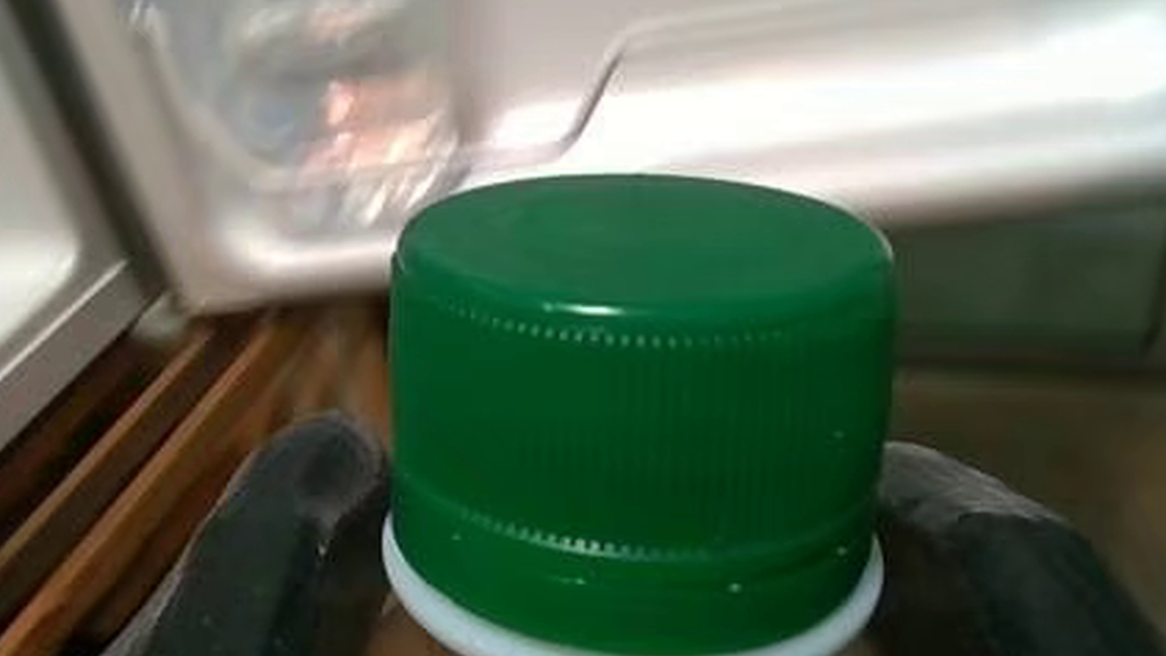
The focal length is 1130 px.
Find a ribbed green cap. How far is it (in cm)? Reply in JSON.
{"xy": [641, 363], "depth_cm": 5.9}
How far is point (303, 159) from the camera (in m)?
0.340
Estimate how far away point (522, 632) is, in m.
0.067
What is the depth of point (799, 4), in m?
0.330
